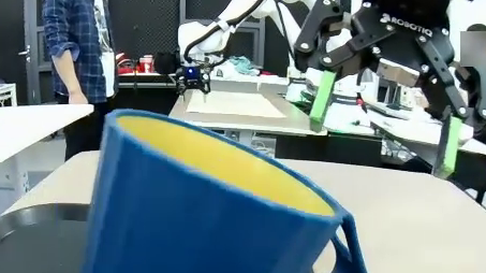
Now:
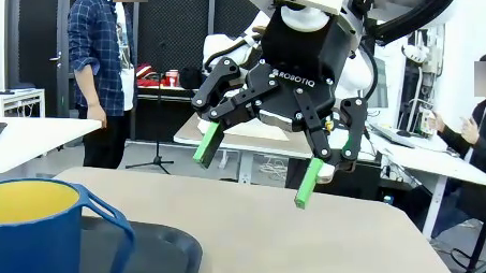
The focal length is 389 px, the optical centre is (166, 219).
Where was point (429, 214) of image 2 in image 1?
hidden
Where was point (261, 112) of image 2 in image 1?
[382, 61]
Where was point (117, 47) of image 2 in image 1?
[96, 31]
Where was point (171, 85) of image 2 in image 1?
[146, 71]
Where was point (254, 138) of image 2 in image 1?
[248, 116]
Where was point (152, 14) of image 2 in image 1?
[122, 1]
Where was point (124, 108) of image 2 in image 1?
[107, 93]
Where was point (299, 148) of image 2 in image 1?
[298, 125]
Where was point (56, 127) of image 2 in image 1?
[44, 113]
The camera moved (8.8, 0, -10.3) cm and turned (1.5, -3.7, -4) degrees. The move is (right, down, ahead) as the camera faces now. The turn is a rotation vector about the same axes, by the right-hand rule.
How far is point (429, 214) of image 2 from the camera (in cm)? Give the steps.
In image 1: hidden, so can't triangulate
Depth by eye ≈ 151.5 cm
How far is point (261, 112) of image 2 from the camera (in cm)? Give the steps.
In image 1: (382, 61)
Lens distortion: too large to triangulate
Depth by eye ≈ 31.7 cm
